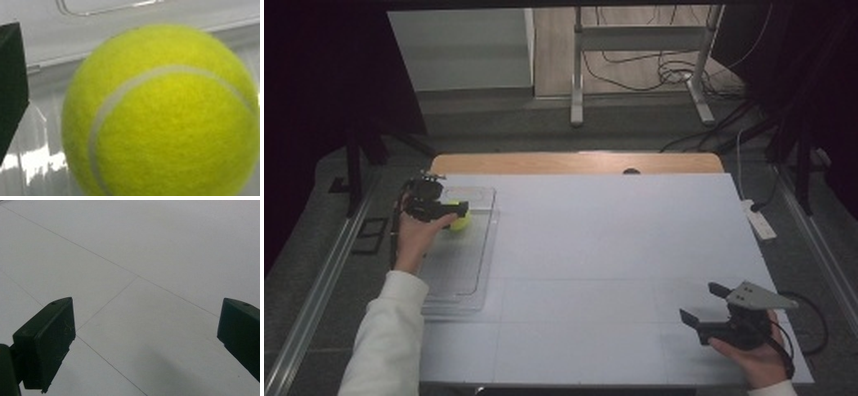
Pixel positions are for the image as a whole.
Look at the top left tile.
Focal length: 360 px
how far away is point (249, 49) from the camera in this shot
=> 16.9 centimetres
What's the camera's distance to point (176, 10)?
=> 17.4 centimetres
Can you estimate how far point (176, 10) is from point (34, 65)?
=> 7.3 centimetres
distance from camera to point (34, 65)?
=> 17.0 centimetres
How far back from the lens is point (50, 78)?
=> 16.8 centimetres
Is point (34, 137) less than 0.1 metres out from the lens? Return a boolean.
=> false
